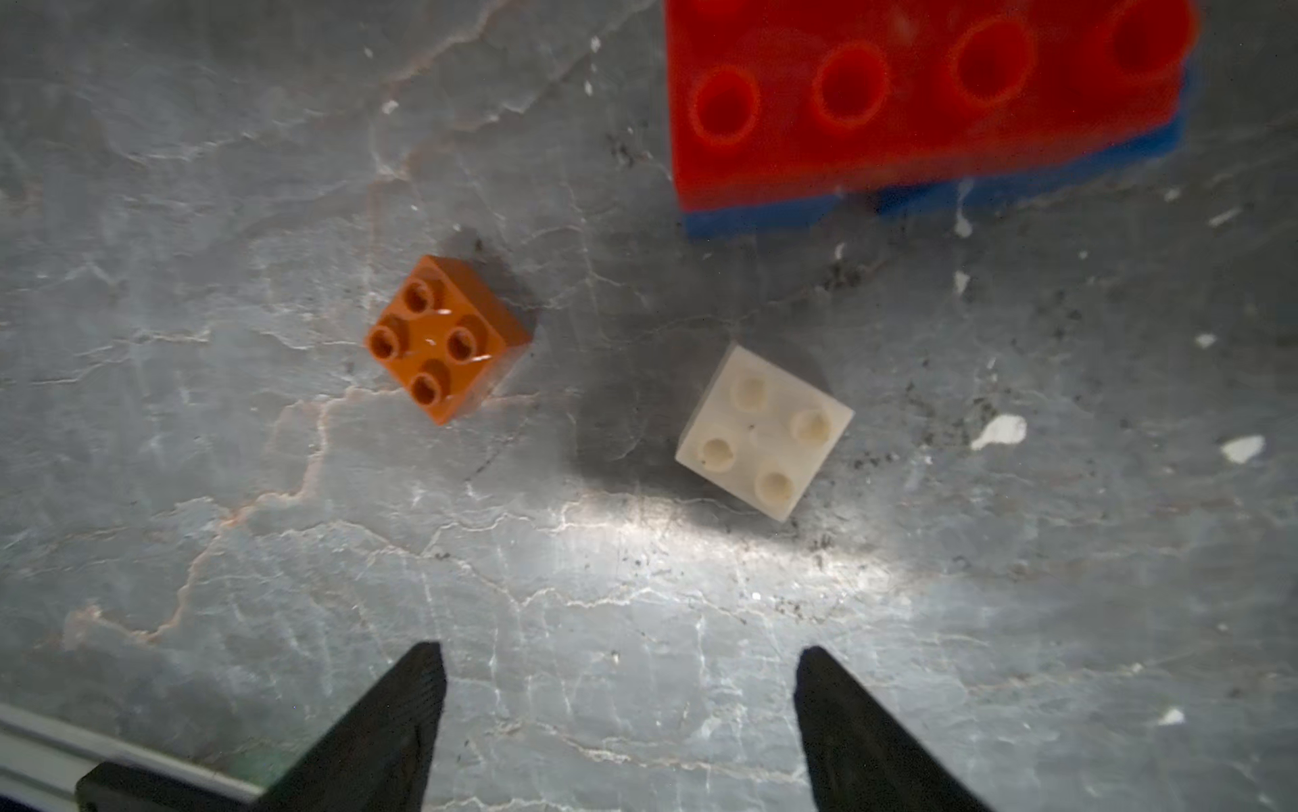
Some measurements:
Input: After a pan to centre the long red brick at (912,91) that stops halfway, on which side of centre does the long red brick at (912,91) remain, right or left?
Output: right
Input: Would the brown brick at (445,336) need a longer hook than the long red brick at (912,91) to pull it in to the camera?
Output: yes
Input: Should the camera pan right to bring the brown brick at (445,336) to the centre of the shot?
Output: no
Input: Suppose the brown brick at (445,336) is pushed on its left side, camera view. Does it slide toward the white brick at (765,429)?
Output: yes
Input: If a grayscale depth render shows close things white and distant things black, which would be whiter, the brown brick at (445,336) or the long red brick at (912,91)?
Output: the long red brick
